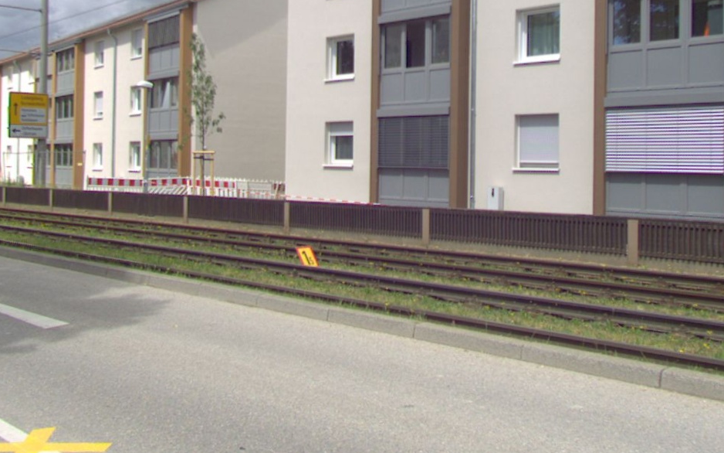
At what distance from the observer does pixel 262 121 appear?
3341cm

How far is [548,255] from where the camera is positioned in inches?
500

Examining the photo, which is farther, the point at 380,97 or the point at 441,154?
the point at 380,97

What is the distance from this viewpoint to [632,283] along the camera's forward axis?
33.9 ft

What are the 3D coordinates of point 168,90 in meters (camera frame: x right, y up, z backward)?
(-8.84, 6.04, -34.75)

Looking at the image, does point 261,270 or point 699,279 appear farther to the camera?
point 261,270

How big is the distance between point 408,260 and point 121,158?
27191 millimetres

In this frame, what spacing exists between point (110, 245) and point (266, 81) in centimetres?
1994

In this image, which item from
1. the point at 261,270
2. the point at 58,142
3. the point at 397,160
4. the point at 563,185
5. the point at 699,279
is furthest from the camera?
the point at 58,142

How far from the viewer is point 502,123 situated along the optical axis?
1967 cm

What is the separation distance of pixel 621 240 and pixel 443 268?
290cm

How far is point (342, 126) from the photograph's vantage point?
78.4ft

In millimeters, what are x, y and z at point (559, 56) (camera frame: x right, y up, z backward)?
(4877, 4066, -18735)

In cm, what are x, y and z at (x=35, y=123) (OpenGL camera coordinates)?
(-1292, 398, -3013)

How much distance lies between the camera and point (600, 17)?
56.0 feet

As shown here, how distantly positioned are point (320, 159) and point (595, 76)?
978cm

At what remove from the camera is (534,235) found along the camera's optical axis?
12.9m

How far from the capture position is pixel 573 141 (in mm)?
18364

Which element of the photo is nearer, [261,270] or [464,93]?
[261,270]

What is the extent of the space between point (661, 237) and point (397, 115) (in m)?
10.9

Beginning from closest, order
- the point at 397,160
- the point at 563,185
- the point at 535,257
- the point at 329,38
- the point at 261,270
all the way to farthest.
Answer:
1. the point at 261,270
2. the point at 535,257
3. the point at 563,185
4. the point at 397,160
5. the point at 329,38

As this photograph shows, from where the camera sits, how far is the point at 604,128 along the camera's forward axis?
17.2 metres

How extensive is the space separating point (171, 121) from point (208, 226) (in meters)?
14.3
